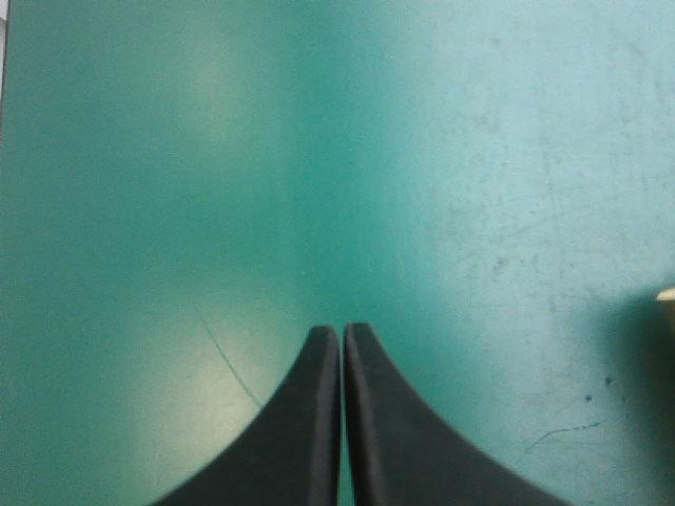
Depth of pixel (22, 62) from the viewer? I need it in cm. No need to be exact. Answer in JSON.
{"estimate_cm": 34}
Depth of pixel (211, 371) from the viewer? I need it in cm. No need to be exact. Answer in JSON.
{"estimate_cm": 29}
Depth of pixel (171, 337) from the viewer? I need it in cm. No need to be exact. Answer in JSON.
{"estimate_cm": 30}
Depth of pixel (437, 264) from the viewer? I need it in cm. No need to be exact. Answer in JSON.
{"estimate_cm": 29}
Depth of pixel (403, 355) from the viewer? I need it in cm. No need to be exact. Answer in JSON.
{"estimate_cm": 28}
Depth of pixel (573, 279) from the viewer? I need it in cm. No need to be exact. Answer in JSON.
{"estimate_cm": 27}
